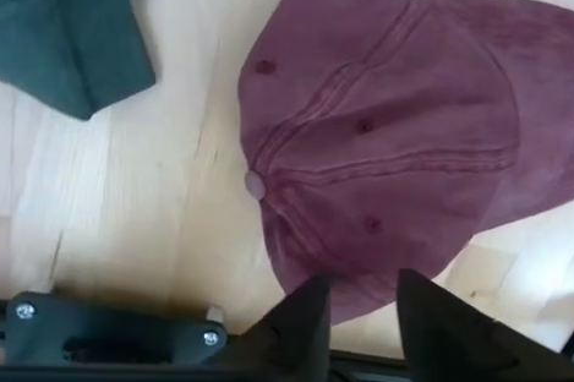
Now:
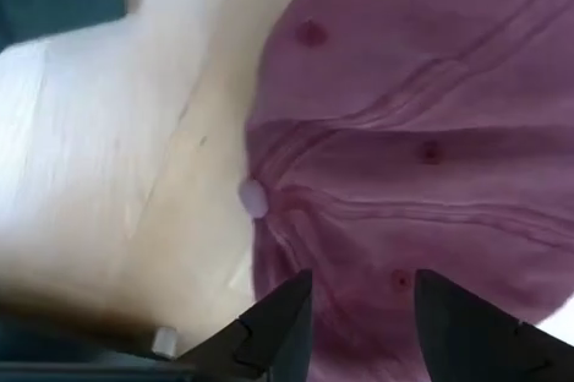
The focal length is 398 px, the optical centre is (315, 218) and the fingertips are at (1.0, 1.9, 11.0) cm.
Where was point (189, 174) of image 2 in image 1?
[210, 180]
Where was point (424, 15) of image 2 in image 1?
[333, 40]
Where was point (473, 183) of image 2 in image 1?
[396, 140]
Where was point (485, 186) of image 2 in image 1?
[405, 140]
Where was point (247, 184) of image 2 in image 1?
[249, 176]
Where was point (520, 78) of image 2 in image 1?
[405, 62]
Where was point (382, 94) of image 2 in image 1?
[314, 93]
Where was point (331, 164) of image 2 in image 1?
[299, 148]
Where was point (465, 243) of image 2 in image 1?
[408, 186]
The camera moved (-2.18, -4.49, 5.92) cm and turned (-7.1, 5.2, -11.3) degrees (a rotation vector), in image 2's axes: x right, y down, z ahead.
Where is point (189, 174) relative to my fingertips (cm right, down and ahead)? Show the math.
Same point in image 1: (210, 180)
Lens distortion: small
Without the rotation = (210, 180) rotated by (7.1, -5.2, 11.3) degrees = (183, 103)
Shift in y = 103 - 174 = -71 px
Pixels from centre = 103 - 218 = -115 px
Depth = (focal length * move down - pixels from centre * move ahead) / shift = (398 * (-4.49) - (-115) * 5.92) / (-71) = (-1787.02 - (-680.8)) / (-71) = -1106.22 / (-71) = 15.6 cm
Right of the camera = (x - centre x) * depth / focal length = (189 - 315) * 15.6 / 398 = -4.9 cm
Down from the camera = (y - centre y) * depth / focal length = (174 - 218) * 15.6 / 398 = -1.7 cm
Offset = (right, down, depth) - fingertips = (-4.9, -1.7, 15.6) - (1.0, 1.9, 11.0) = (-5.9, -3.6, 4.6) cm
Would the fingertips close on that exact spot? no
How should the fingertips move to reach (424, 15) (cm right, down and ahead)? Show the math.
Same point in image 1: (333, 40)
Lens distortion: small
Without the rotation = (333, 40) rotated by (7.1, -5.2, 11.3) degrees = (339, -18)
Shift in x = 339 - 424 = -85 px
Pixels from centre = 339 - 315 = 24 px
Depth = (focal length * move right - pixels from centre * move ahead) / shift = (398 * (-2.18) - 24 * 5.92) / (-85) = (-867.64 - 142.08) / (-85) = -1009.72 / (-85) = 11.9 cm
Right of the camera = (x - centre x) * depth / focal length = (424 - 315) * 11.9 / 398 = 3.3 cm
Down from the camera = (y - centre y) * depth / focal length = (15 - 218) * 11.9 / 398 = -6.1 cm
Offset = (right, down, depth) - fingertips = (3.3, -6.1, 11.9) - (1.0, 1.9, 11.0) = (2.3, -8.0, 0.9) cm
Would the fingertips close on that exact spot? no
